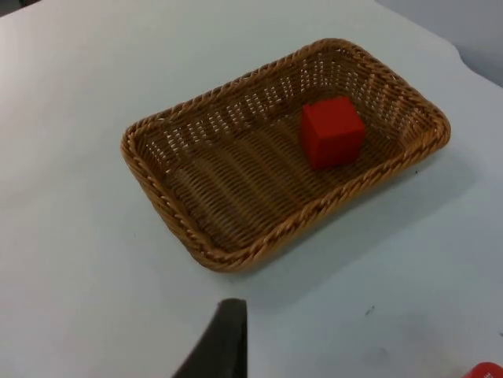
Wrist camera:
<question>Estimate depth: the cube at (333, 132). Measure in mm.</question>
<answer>464mm.</answer>
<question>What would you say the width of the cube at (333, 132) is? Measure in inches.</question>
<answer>2.6in.</answer>
